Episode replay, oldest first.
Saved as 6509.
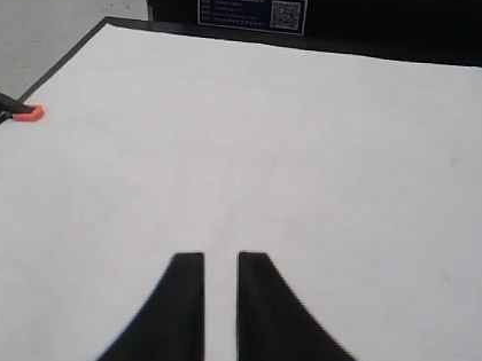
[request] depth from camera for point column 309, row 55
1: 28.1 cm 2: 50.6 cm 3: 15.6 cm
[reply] 2
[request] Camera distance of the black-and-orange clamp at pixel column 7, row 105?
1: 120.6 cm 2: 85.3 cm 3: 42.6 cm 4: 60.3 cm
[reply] 3
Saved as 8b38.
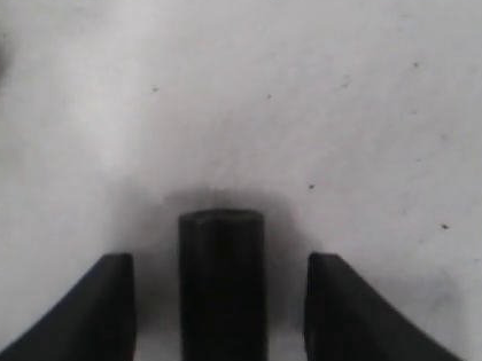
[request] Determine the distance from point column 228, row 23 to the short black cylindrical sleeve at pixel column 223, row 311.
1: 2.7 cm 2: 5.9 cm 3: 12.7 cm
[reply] 2
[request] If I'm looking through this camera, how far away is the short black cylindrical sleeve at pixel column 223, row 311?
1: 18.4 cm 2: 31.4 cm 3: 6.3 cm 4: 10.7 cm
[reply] 4
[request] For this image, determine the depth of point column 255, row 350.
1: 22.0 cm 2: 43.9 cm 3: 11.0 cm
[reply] 3
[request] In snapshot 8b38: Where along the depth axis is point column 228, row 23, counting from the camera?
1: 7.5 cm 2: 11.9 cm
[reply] 2
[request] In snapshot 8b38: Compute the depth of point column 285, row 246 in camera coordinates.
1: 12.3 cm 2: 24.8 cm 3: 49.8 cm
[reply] 1
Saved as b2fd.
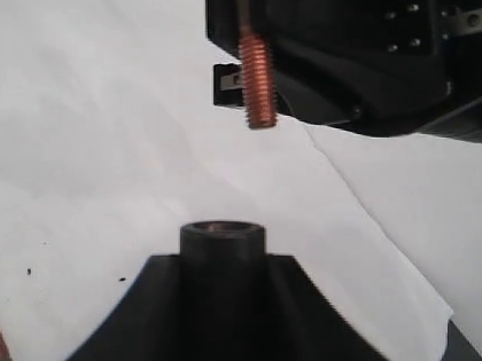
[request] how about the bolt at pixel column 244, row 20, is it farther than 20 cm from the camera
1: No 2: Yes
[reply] 1
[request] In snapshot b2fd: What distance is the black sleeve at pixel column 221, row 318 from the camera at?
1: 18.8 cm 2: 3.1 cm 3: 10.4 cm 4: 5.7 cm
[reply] 3
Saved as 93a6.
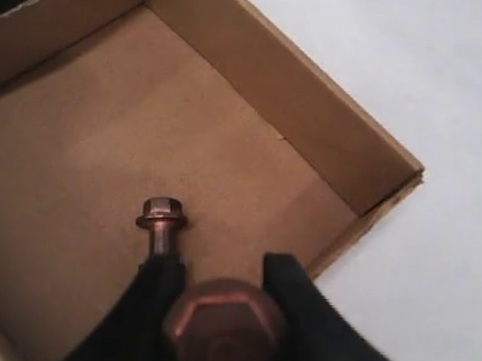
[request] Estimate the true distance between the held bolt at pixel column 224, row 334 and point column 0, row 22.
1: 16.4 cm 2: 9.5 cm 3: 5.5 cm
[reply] 1
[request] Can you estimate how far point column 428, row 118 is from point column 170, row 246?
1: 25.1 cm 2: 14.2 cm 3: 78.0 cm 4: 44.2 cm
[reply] 2
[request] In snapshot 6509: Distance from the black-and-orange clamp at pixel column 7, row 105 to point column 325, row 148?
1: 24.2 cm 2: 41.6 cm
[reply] 1
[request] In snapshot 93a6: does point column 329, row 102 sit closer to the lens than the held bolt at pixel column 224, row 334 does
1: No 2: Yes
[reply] 1
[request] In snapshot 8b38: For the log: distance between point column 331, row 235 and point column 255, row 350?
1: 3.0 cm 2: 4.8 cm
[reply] 1
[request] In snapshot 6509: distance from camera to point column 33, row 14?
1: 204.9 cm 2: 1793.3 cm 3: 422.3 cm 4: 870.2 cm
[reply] 1
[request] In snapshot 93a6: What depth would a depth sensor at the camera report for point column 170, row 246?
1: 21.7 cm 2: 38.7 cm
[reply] 1
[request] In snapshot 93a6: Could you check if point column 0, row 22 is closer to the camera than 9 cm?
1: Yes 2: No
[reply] 2
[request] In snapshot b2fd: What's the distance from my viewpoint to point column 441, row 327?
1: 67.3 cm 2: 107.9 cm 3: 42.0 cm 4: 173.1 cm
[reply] 1
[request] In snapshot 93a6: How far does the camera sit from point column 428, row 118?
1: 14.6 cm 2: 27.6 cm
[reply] 2
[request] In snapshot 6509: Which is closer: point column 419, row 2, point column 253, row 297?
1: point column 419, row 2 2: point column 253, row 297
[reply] 2
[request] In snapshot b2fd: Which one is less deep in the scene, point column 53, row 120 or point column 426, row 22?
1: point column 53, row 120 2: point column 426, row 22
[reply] 2
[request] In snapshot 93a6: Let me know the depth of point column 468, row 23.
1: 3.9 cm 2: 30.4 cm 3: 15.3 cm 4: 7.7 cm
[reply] 2
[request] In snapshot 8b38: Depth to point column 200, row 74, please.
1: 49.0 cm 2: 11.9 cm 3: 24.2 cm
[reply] 2
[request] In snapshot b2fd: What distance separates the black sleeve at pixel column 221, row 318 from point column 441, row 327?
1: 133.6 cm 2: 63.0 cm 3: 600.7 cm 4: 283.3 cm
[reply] 2
